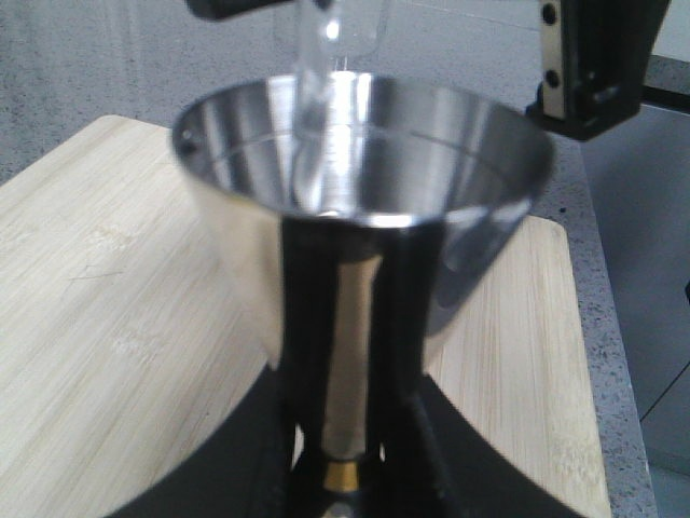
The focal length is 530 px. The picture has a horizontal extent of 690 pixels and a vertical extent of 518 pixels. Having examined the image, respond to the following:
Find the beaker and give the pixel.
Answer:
(335,26)

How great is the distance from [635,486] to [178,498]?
0.196 m

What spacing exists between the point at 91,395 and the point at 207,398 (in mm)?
38

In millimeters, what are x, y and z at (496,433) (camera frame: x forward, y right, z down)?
(188, 53, 69)

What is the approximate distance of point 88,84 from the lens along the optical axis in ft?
1.283

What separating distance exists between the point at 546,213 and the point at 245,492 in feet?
1.027

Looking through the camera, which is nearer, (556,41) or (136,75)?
(556,41)

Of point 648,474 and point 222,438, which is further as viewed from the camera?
point 648,474

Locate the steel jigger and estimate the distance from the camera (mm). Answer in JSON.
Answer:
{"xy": [356, 194], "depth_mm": 89}

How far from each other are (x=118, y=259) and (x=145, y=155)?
8.6cm

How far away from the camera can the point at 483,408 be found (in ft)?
0.641

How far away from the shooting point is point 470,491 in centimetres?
6.6

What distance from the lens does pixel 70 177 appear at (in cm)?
27.0

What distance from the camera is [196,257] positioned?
238 mm

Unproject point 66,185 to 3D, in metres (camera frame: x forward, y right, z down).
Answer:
(0.265, -0.138, -0.026)

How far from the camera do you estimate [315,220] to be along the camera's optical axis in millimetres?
48

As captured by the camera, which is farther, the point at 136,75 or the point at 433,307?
the point at 136,75

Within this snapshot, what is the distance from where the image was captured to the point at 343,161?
3.47 inches

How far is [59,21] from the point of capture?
1.567ft
